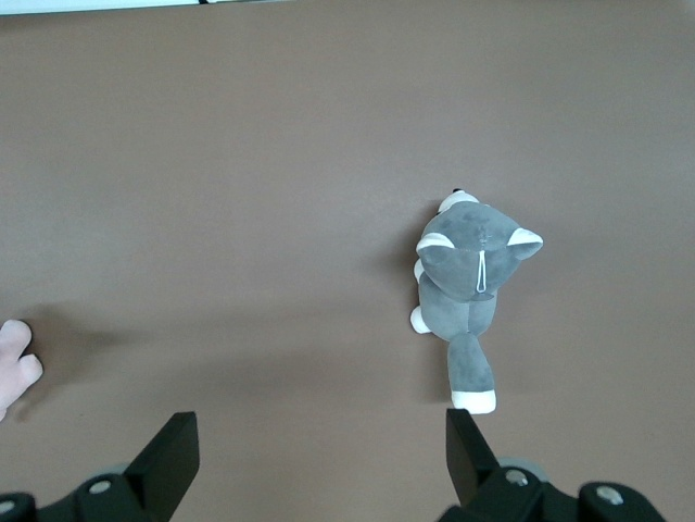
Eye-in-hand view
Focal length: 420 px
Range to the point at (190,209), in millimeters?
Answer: 601 millimeters
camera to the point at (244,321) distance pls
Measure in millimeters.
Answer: 608 millimeters
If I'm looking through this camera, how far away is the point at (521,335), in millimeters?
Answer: 614 millimeters
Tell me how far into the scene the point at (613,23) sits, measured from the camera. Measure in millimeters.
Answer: 599 millimeters
